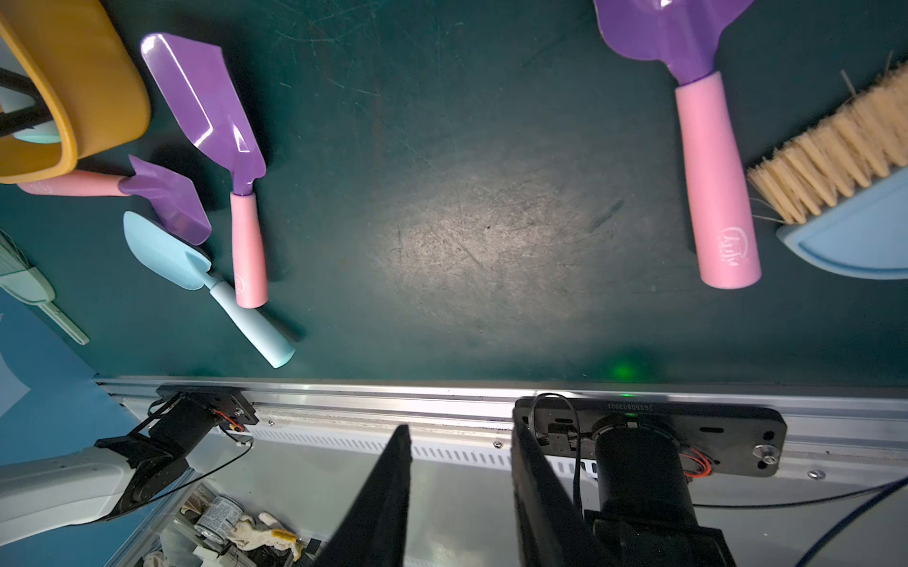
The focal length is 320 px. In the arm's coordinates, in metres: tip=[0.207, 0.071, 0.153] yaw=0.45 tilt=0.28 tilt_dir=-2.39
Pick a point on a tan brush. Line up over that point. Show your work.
Tan brush: at (824, 148)
Where the gripper would land: (515, 229)
Offset right in the picture ≈ 0.140 m
Offset up in the picture ≈ 0.060 m
Picture right, in the arm's axes = (cos(yaw), sin(yaw)) = (cos(0.45), sin(0.45)) = (0.900, 0.435)
Picture up, in the arm's axes = (-sin(yaw), cos(yaw)) = (-0.435, 0.900)
Move = offset right × picture right + offset up × picture up = 0.140 × (0.900, 0.435) + 0.060 × (-0.435, 0.900) = (0.100, 0.115) m
Goal = tip + move = (0.207, 0.071) + (0.100, 0.115) = (0.307, 0.186) m
Distance to move = √(0.100² + 0.115²) = 0.152 m
Lined up to begin with (within 0.02 m)? 0.152 ≥ 0.02, so no
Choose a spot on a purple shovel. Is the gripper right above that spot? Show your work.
Purple shovel: at (667, 30)
Where the gripper would land: (515, 229)
Offset right in the picture ≈ 0.058 m
Offset up in the picture ≈ 0.104 m
Picture right, in the arm's axes = (cos(yaw), sin(yaw)) = (cos(0.45), sin(0.45)) = (0.900, 0.435)
Picture up, in the arm's axes = (-sin(yaw), cos(yaw)) = (-0.435, 0.900)
Move = offset right × picture right + offset up × picture up = 0.058 × (0.900, 0.435) + 0.104 × (-0.435, 0.900) = (0.007, 0.119) m
Goal = tip + move = (0.207, 0.071) + (0.007, 0.119) = (0.214, 0.190) m
Distance to move = √(0.007² + 0.119²) = 0.119 m
Lined up (within 0.02 m)? 0.119 ≥ 0.02, so no
